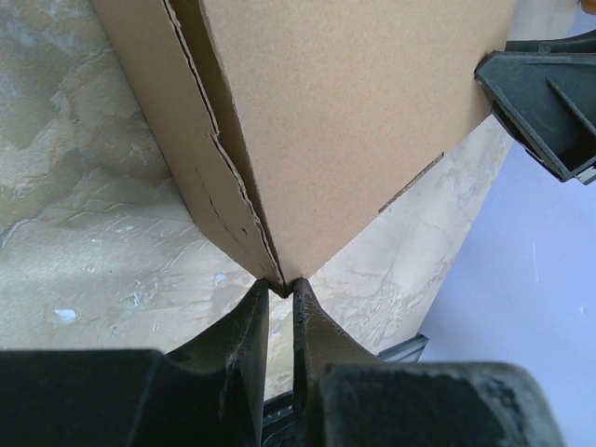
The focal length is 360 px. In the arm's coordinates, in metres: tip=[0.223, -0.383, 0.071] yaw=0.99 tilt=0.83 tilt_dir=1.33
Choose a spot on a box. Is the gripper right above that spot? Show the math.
Box: at (294, 114)
Going straight down, the gripper lands at: (210, 238)
Gap right in the image ≈ 0.001 m
Gap up in the image ≈ 0.072 m
Image right, in the arm's axes = (cos(yaw), sin(yaw)) = (cos(0.99), sin(0.99)) = (0.549, 0.836)
Image up, in the arm's axes = (-sin(yaw), cos(yaw)) = (-0.836, 0.549)
Move = gap right × image right + gap up × image up = 0.001 × (0.549, 0.836) + 0.072 × (-0.836, 0.549) = (-0.060, 0.040) m
Goal = tip + move = (0.223, -0.383) + (-0.060, 0.040) = (0.163, -0.343) m
Length of the move = √((-0.060)² + 0.040²) = 0.072 m
Lined up (within 0.02 m)? 0.072 ≥ 0.02, so no
